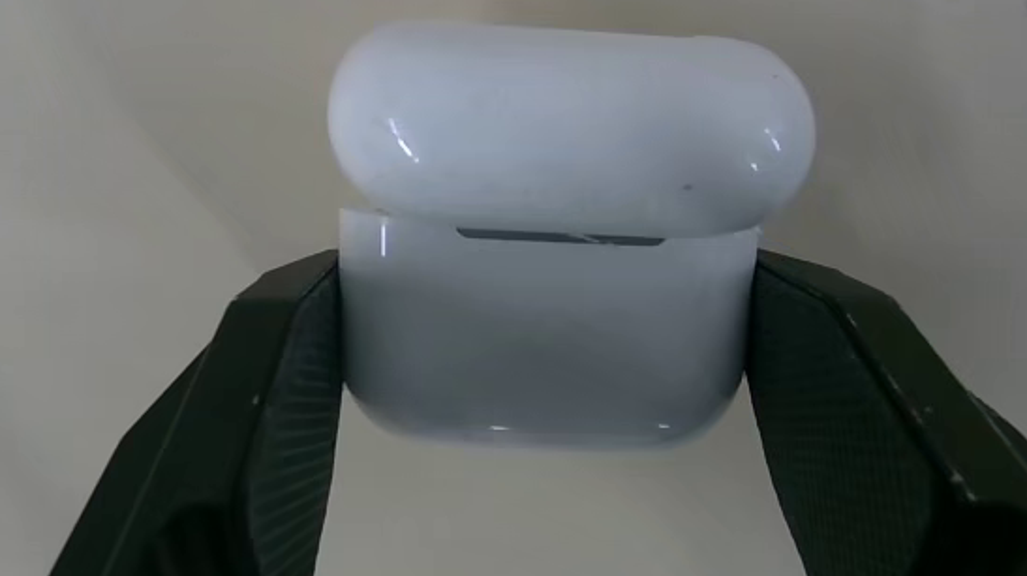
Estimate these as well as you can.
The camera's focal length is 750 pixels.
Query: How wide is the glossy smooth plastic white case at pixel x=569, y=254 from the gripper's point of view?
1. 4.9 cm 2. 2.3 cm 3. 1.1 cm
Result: 1. 4.9 cm
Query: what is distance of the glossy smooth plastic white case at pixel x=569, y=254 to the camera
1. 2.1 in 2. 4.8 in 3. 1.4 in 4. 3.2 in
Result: 4. 3.2 in
